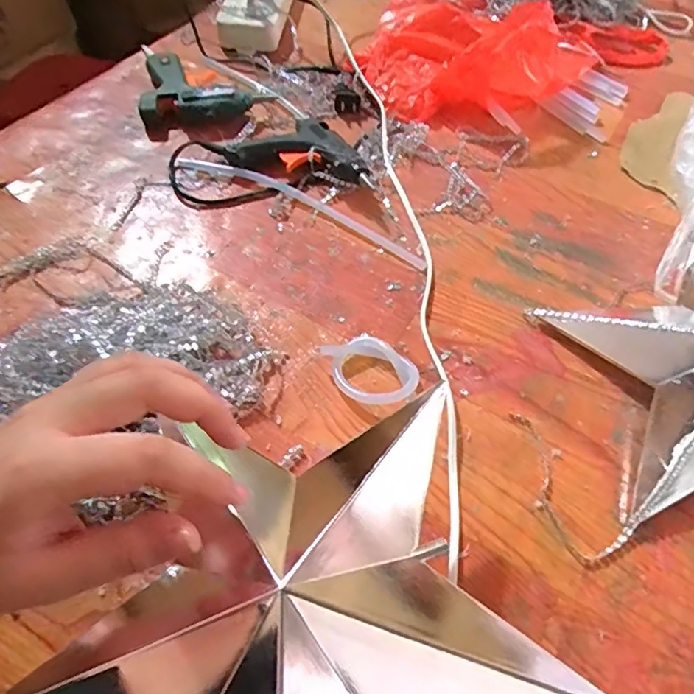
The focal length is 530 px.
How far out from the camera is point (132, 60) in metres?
0.65

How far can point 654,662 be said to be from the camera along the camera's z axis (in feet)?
0.96

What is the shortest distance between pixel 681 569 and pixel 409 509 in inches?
7.50

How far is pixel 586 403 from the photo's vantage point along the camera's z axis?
384 mm

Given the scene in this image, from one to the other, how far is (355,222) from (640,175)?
29.4 centimetres

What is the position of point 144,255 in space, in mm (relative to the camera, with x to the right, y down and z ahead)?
(-181, -82, 476)

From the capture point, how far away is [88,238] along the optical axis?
0.47m

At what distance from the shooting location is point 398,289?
44.7 cm

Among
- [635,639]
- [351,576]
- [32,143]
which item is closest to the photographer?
[351,576]

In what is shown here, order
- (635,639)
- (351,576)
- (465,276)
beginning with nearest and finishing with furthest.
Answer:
(351,576) → (635,639) → (465,276)

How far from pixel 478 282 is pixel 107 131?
0.44 meters

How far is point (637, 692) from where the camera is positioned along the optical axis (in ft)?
0.93

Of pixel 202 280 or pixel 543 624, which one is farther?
pixel 202 280

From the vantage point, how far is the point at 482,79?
56.0 cm

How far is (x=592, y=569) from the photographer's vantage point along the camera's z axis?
1.050ft

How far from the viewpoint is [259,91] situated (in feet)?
1.97

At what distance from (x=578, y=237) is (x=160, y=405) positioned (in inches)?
16.28

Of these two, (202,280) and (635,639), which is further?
(202,280)

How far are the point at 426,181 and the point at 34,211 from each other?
37.6 centimetres

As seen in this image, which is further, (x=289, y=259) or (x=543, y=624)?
(x=289, y=259)

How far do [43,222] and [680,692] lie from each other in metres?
0.59

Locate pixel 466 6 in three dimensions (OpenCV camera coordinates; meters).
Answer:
(0.159, -0.451, 0.706)

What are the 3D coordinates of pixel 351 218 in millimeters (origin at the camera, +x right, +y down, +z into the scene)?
(4, -119, 495)
